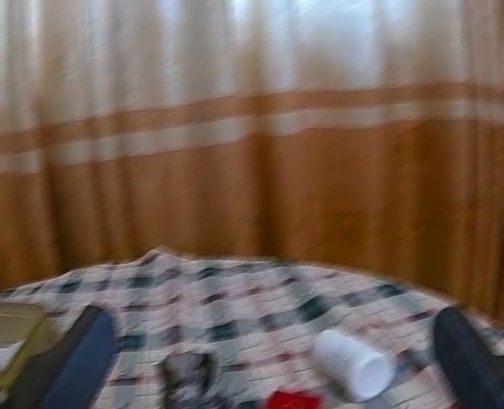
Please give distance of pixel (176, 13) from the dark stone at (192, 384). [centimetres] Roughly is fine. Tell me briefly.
Roughly 52cm.
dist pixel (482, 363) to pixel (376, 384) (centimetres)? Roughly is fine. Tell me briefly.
Best guess: 19cm.
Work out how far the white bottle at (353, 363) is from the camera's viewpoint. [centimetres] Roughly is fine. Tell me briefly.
Maybe 25cm.
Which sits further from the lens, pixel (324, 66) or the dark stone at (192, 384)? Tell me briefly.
Looks like pixel (324, 66).
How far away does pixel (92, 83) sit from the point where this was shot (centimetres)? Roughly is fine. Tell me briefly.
Somewhere near 60cm.
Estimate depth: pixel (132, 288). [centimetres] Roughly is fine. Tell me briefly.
43cm.
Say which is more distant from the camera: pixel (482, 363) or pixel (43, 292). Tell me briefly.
That would be pixel (43, 292).
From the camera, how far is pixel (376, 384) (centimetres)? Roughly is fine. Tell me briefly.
Its depth is about 25cm.
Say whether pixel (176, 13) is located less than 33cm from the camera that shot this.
no
